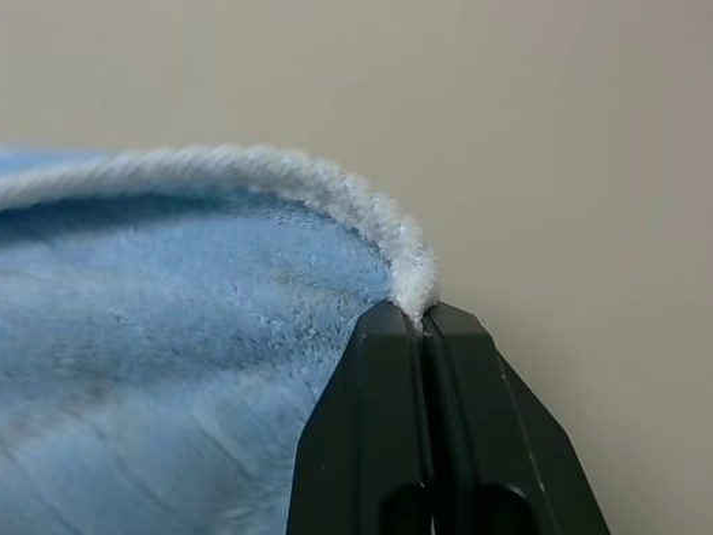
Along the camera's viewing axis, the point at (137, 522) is 88 mm out.
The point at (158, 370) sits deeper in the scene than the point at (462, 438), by 31 mm.
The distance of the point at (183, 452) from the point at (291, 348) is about 25 mm.
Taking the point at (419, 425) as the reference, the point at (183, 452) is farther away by 24 mm.
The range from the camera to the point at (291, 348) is 96 mm.
